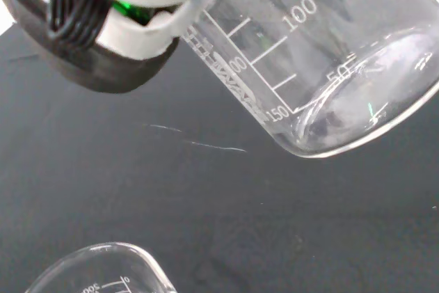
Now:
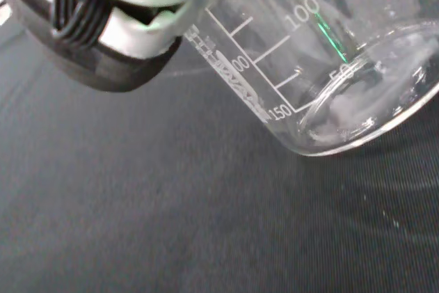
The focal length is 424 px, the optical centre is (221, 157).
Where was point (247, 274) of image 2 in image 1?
[240, 253]
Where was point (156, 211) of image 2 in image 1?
[190, 219]
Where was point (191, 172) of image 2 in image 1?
[209, 203]
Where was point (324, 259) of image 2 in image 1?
[274, 251]
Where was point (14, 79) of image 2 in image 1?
[46, 100]
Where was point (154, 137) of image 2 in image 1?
[183, 178]
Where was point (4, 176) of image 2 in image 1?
[64, 176]
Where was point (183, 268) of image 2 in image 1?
[208, 247]
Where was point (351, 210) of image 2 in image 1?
[287, 234]
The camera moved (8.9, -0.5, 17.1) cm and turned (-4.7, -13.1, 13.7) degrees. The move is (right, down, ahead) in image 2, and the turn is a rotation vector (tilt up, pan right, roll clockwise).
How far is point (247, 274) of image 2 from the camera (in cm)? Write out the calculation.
In image 1: (240, 253)
Lens distortion: small
Corrected for the turn = (240, 253) rotated by (4.7, 13.1, -13.7) degrees = (357, 201)
Shift in x = 357 - 247 = 110 px
Pixels from centre = 357 - 221 = 136 px
Depth = (focal length * move right - pixels from centre * move ahead) / shift = (424 * 8.9 - 136 * 17.1) / 110 = (3773.6 - 2325.6) / 110 = 1448 / 110 = 13.2 cm
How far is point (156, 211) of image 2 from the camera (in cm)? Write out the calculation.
In image 1: (190, 219)
Lens distortion: small
Corrected for the turn = (190, 219) rotated by (4.7, 13.1, -13.7) degrees = (298, 179)
Shift in x = 298 - 156 = 142 px
Pixels from centre = 298 - 221 = 77 px
Depth = (focal length * move right - pixels from centre * move ahead) / shift = (424 * 8.9 - 77 * 17.1) / 142 = (3773.6 - 1316.7) / 142 = 2456.9 / 142 = 17.3 cm
